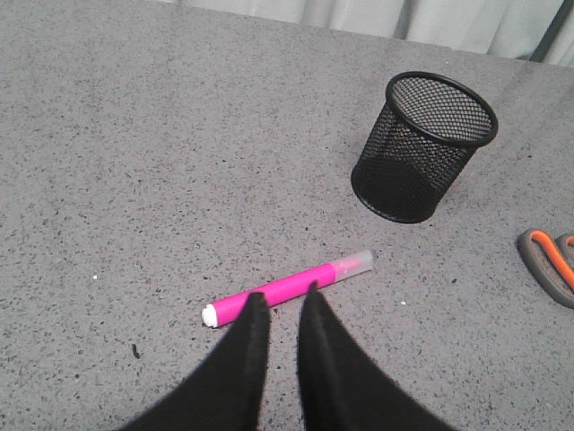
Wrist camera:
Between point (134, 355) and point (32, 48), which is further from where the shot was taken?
Point (32, 48)
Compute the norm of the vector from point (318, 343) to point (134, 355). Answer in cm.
20.4 cm
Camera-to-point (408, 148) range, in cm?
32.7 cm
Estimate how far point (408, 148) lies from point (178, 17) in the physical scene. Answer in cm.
34.2 cm
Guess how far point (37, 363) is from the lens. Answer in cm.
24.7 cm
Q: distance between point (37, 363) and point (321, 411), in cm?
22.4 cm
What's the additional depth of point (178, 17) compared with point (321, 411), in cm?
43.9 cm
